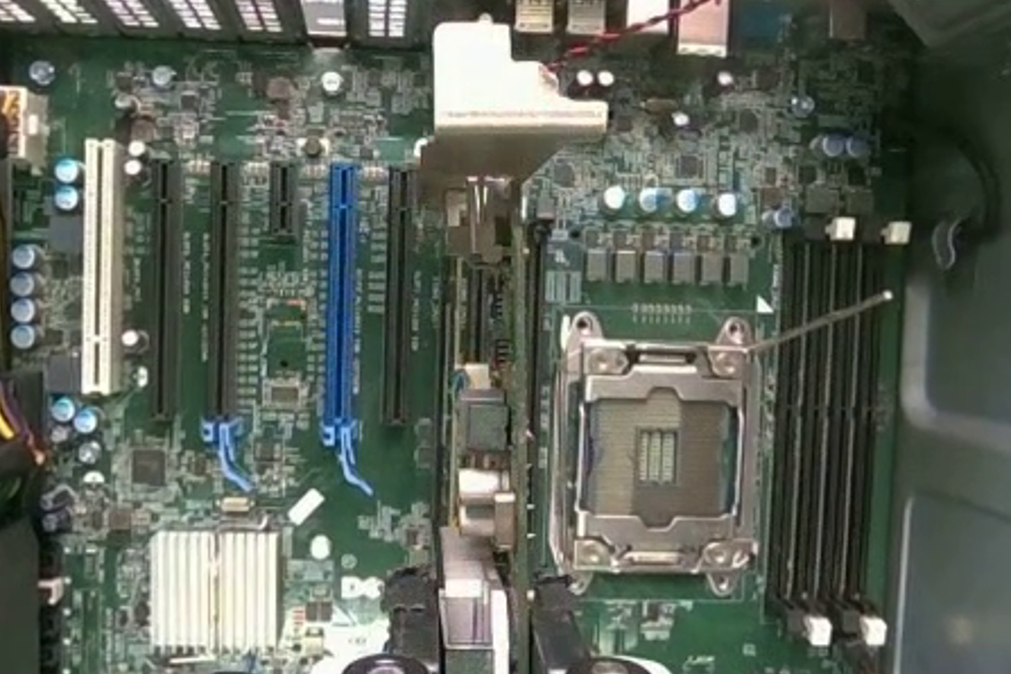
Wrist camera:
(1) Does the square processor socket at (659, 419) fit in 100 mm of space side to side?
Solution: Yes
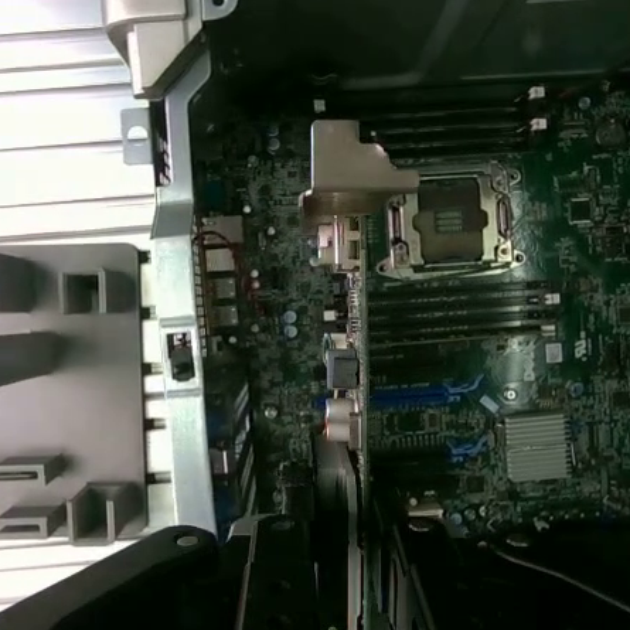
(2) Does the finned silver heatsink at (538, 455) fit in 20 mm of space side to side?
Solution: No
